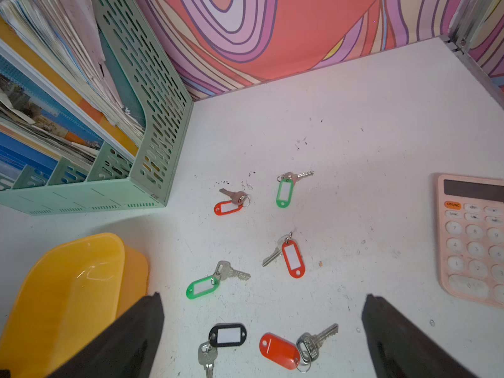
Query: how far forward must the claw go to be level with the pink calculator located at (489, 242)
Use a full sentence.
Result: To be level with the pink calculator located at (489, 242), the gripper must still advance 135 millimetres.
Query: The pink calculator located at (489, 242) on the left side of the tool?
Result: no
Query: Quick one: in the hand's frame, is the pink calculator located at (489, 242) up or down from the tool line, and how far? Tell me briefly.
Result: You'd move 75 millimetres down.
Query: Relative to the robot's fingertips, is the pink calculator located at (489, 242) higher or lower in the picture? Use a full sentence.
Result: The pink calculator located at (489, 242) is higher in the picture.
